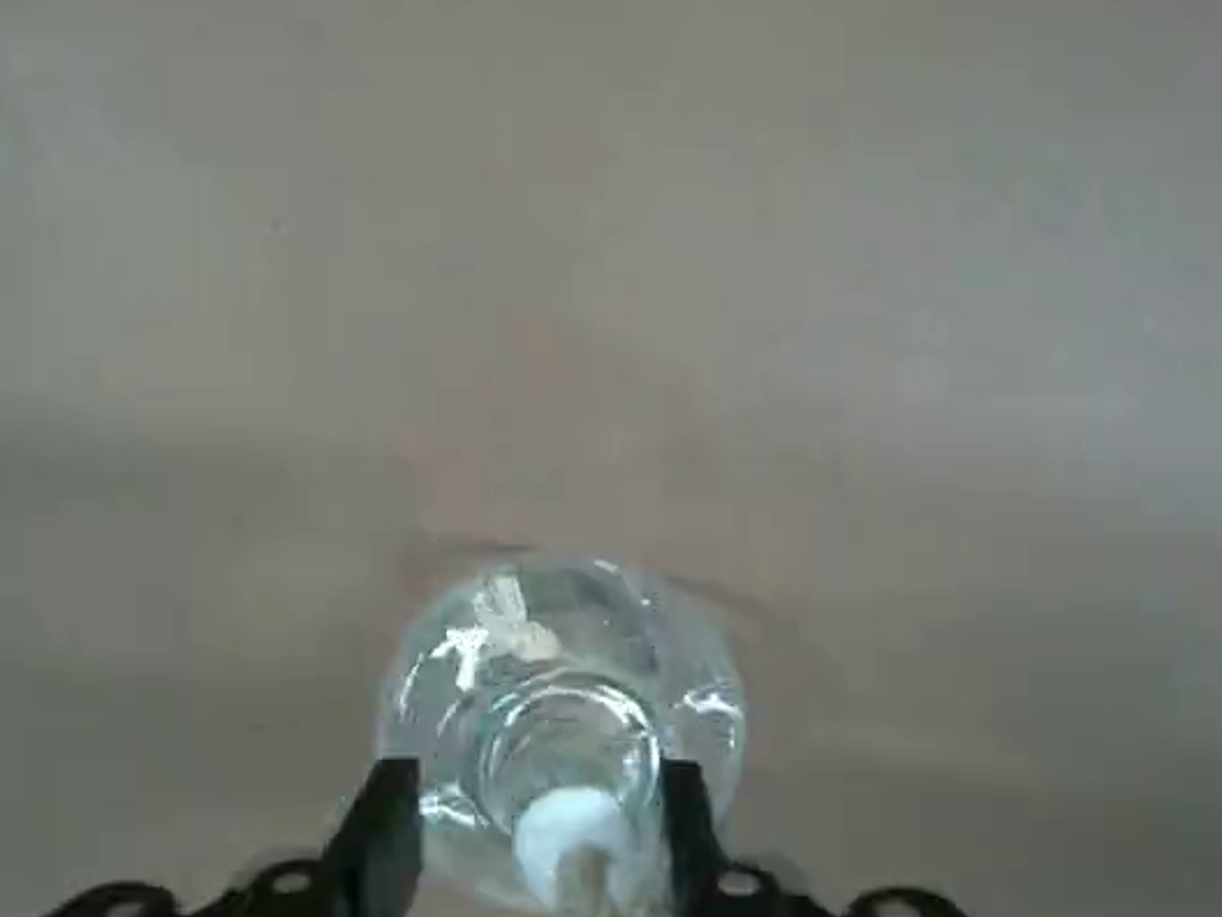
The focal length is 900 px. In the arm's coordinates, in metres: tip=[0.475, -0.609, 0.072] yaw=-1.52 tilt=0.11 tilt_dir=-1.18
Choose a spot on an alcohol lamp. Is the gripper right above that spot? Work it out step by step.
Alcohol lamp: at (565, 730)
Spot straight below the gripper: (541, 804)
Gap right in the picture ≈ 0.005 m
Gap up in the picture ≈ 0.011 m
Picture right, in the arm's axes = (cos(yaw), sin(yaw)) = (cos(-1.52), sin(-1.52)) = (0.051, -0.999)
Picture up, in the arm's axes = (-sin(yaw), cos(yaw)) = (0.999, 0.051)
Move = gap right · picture right + gap up · picture up = 0.005 · (0.051, -0.999) + 0.011 · (0.999, 0.051) = (0.011, -0.004) m
New position = tip + move = (0.475, -0.609) + (0.011, -0.004) = (0.486, -0.613) m
Distance to move = √(0.011² + (-0.004)²) = 0.012 m
Lined up (within 0.02 m)? 0.012 < 0.02, so yes
